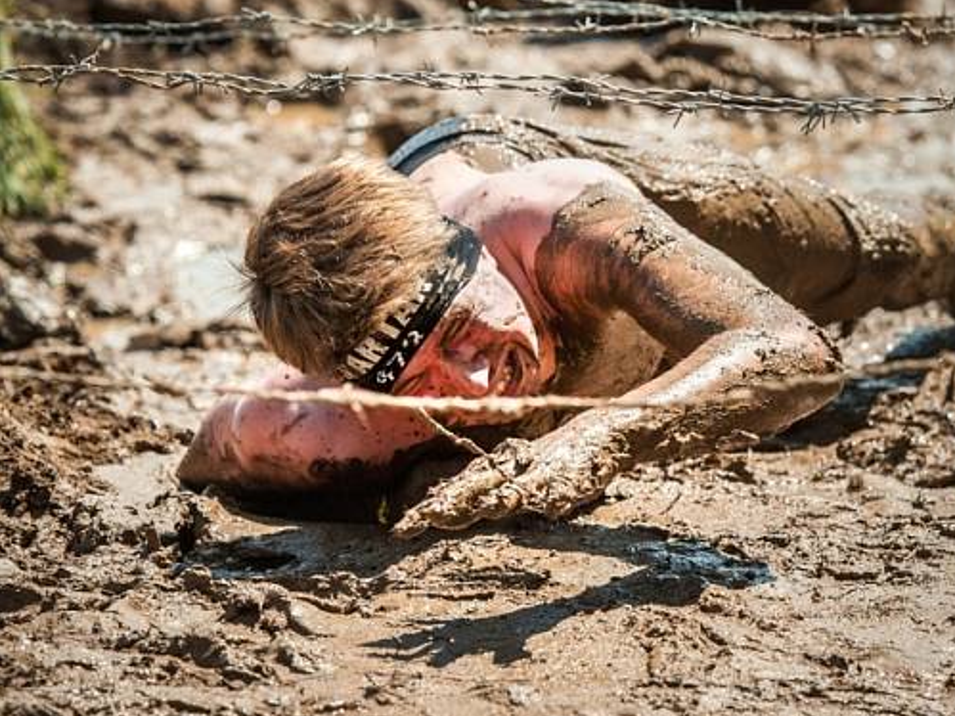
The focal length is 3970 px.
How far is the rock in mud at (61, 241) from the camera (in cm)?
1128.1
